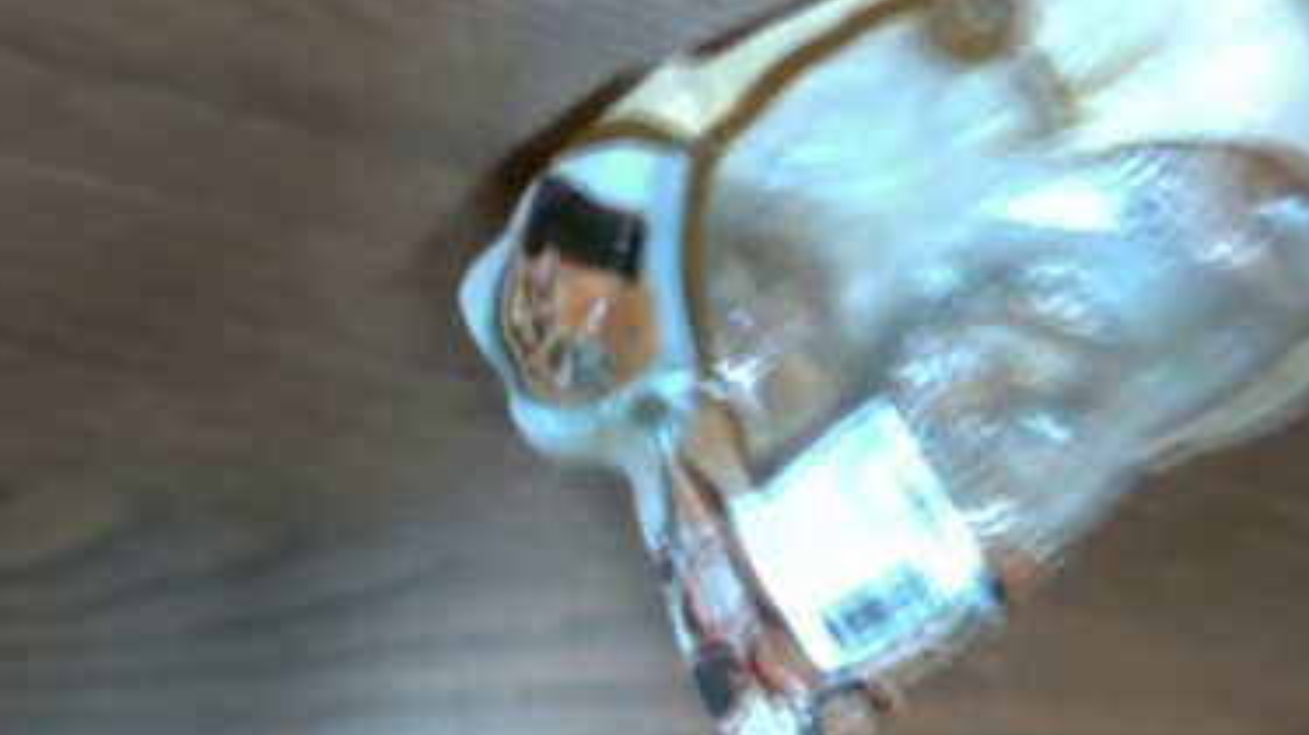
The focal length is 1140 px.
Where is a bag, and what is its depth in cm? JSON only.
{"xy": [1163, 159], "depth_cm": 20.9}
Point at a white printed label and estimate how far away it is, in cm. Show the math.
Pixel: (859, 544)
Edge pixels: (774, 598), (945, 495)
Span in the image = sqrt((945 - 774)^2 + (598 - 495)^2) = 200 px
Physical span: about 3.8 cm
Depth = focal length * physical span / span in the image = 1140 * 3.8 / 200 = 21.7 cm
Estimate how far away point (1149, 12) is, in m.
0.20
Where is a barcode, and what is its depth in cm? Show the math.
Pixel: (866, 621)
Edge pixels: (835, 638), (930, 586)
Span in the image = sqrt((930 - 835)^2 + (638 - 586)^2) = 108 px
Physical span: about 2.1 cm
Depth = focal length * physical span / span in the image = 1140 * 2.1 / 108 = 22.2 cm
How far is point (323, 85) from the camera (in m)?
0.21
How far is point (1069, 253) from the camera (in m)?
0.21
